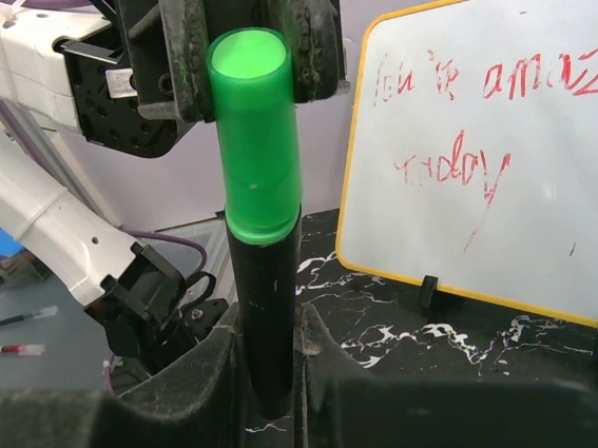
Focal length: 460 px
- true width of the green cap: 14 millimetres
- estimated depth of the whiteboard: 375 millimetres
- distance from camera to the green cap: 71 millimetres
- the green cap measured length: 39 millimetres
